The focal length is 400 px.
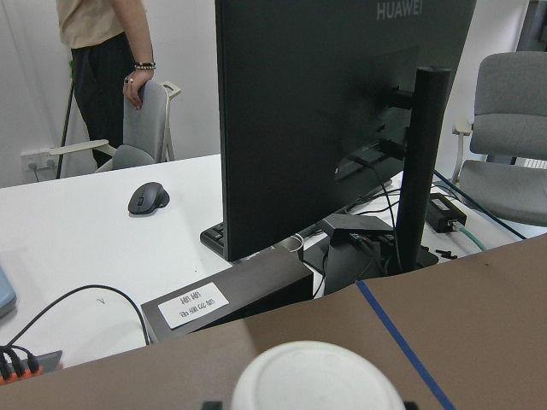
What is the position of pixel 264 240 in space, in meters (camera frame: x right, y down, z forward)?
(-0.013, 0.047, 0.502)

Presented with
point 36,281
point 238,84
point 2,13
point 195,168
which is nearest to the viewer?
point 238,84

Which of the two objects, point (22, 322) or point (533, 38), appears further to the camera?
point (533, 38)

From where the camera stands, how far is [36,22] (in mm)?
1794

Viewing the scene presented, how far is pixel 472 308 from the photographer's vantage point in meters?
0.455

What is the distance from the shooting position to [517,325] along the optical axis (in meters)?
0.434

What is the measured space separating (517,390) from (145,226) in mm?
660

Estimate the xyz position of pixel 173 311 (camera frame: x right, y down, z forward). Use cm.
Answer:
(-13.0, 13.8, 50.7)

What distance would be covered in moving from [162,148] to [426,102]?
0.861 metres

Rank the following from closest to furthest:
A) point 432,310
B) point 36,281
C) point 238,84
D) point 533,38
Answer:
point 238,84
point 432,310
point 36,281
point 533,38

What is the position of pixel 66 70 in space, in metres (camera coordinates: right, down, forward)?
(-1.023, -0.655, 1.936)

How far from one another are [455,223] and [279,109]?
470mm

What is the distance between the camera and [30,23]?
1.786 m

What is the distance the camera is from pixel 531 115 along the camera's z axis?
1651 mm

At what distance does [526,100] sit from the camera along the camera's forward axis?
64.14 inches

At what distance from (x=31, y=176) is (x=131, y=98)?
1.158 meters

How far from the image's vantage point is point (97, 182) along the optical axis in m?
0.958

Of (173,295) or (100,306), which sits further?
(100,306)

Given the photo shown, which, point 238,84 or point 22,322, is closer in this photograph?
point 238,84

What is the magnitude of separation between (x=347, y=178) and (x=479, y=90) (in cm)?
140.8

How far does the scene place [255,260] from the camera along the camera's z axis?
59.4cm

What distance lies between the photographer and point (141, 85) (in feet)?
4.334

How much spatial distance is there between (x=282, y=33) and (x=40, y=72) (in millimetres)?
1956
